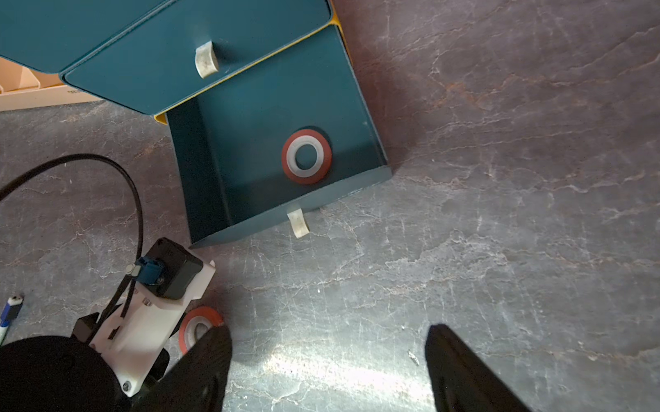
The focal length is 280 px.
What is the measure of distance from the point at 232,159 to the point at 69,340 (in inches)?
8.20

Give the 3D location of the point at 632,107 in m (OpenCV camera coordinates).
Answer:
(0.236, -0.072, 0.216)

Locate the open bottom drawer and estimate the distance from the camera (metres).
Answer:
(204, 184), 0.286 metres

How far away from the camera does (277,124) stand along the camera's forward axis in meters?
0.29

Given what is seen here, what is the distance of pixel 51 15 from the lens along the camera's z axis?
0.473 feet

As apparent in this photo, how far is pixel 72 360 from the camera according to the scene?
0.13 m

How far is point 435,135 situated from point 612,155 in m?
0.13

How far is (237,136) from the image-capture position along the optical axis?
0.31 meters

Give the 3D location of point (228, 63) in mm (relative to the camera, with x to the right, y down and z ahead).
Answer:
(-82, -108, 214)

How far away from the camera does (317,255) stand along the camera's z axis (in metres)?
0.28

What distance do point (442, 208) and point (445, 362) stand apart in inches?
7.13

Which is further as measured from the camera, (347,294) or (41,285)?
(41,285)

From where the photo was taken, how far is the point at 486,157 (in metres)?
0.24

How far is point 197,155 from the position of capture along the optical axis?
288mm

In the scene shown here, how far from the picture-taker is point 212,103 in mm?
318

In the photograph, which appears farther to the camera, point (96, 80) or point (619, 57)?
point (619, 57)

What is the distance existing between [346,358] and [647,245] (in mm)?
248

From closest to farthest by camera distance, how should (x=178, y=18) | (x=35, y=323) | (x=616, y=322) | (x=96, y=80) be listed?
1. (x=178, y=18)
2. (x=96, y=80)
3. (x=616, y=322)
4. (x=35, y=323)
